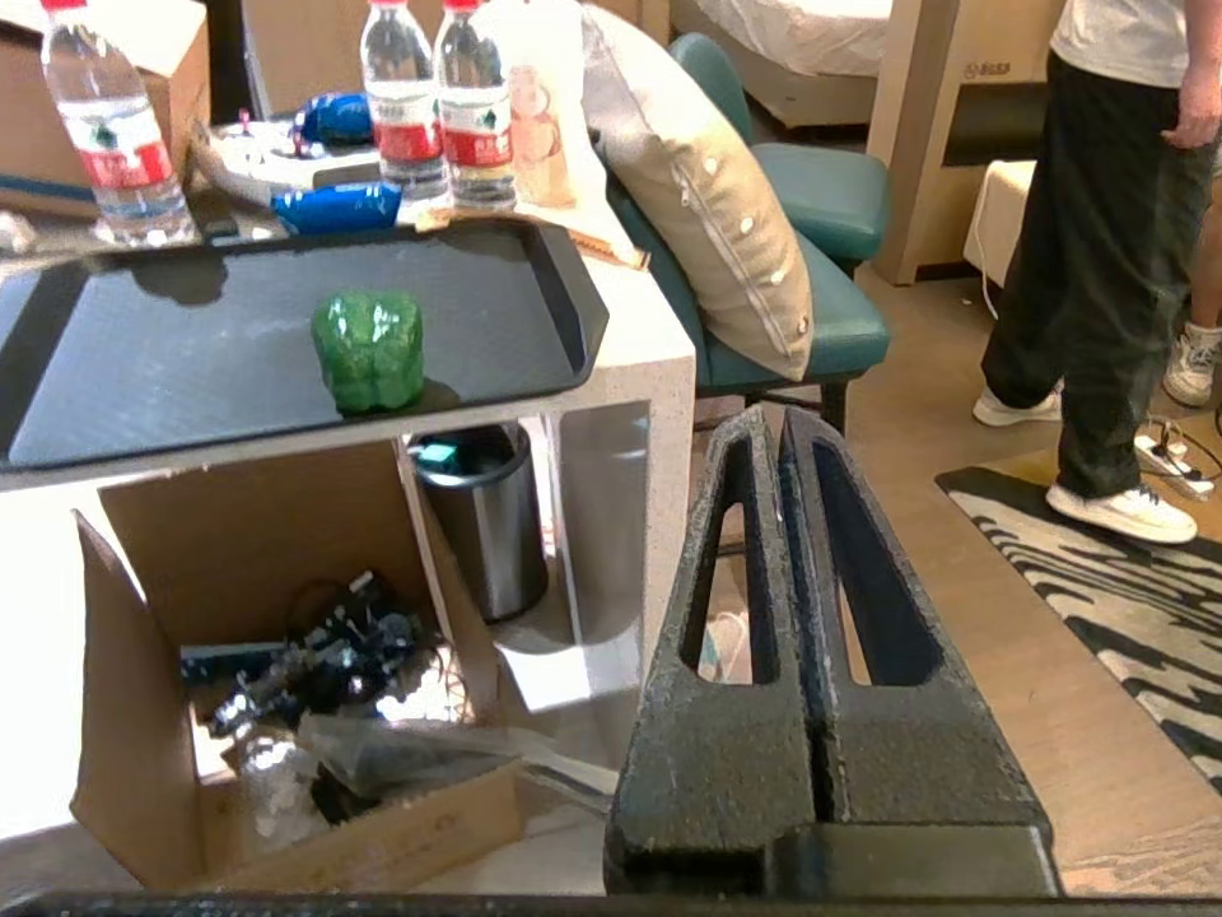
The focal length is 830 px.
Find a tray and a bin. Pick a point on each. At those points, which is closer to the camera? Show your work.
Tray: pixel (141, 381), depth: about 58.1 cm
Bin: pixel (488, 510), depth: about 132.5 cm
Comparison: 58.1 < 132.5
Answer: tray
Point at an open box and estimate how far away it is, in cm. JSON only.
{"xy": [269, 712], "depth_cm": 122.7}
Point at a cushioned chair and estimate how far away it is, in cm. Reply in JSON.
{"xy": [845, 326], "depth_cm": 120.7}
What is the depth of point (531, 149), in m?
0.806
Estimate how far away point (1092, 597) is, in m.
1.635
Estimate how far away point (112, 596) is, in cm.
108.2
